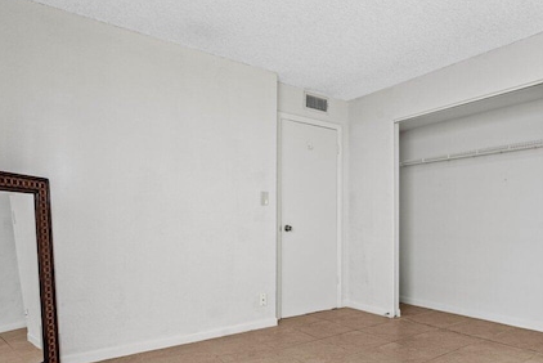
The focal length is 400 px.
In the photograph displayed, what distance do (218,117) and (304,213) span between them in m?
1.52

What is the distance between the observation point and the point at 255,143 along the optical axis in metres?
4.23

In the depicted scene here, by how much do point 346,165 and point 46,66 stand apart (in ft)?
10.7

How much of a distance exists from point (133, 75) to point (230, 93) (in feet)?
2.95

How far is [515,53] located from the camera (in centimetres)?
338

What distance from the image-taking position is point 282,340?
3627 mm

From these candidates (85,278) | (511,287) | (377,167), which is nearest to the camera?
(85,278)

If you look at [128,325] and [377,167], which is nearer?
[128,325]

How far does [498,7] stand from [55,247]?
3.74 m

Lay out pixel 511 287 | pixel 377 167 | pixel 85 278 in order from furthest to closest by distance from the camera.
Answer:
pixel 377 167 → pixel 511 287 → pixel 85 278

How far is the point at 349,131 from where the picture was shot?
5.20m

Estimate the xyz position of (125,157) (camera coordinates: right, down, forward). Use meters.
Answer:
(-1.18, -0.18, 3.53)

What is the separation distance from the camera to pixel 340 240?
5.02 metres

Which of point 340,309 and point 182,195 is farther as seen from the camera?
point 340,309

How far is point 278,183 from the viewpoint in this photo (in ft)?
15.0

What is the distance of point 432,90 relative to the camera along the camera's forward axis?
4.12m

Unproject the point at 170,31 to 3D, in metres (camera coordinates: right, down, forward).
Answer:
(-0.82, -1.24, 3.62)

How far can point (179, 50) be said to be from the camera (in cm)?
387

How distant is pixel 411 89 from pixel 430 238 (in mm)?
1897

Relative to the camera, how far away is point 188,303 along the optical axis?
368cm

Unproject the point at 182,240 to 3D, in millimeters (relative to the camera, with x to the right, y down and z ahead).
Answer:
(-788, 538, 3712)

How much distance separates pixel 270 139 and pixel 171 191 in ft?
3.96

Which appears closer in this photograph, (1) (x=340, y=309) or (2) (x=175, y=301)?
(2) (x=175, y=301)
